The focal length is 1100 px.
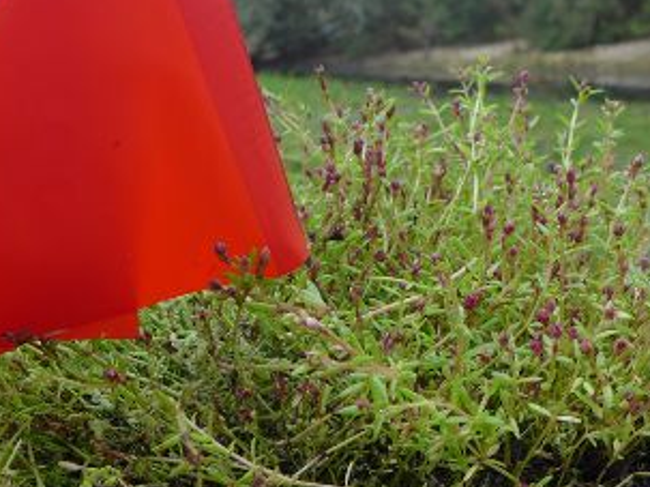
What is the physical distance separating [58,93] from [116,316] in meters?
0.14

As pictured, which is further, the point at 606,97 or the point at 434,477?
the point at 606,97

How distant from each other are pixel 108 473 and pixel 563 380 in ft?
0.95

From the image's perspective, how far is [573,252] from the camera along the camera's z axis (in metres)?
0.76

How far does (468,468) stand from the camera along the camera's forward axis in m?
0.69

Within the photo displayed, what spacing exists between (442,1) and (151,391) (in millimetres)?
16613

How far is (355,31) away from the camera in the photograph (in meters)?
15.7

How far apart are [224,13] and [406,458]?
302 millimetres

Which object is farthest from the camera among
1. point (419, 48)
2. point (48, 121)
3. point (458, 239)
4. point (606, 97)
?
point (419, 48)

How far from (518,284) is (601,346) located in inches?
2.8

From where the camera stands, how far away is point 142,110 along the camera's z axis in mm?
669

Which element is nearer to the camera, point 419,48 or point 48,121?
point 48,121

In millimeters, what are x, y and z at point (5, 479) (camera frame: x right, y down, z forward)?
(-198, 147, 709)

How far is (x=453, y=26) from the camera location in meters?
16.8

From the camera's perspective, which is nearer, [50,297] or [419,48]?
[50,297]

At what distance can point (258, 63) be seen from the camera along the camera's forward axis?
1410 centimetres

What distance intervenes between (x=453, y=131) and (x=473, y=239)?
0.12m

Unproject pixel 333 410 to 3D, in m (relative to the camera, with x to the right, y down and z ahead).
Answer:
(0.01, 0.11, 0.70)

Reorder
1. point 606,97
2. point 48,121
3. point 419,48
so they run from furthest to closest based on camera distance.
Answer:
point 419,48 > point 606,97 > point 48,121

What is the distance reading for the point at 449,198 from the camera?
2.82ft

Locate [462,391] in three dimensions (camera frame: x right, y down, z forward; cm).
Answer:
(8, 9, 66)

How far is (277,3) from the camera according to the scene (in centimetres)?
1531

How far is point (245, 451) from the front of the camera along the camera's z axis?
712 mm
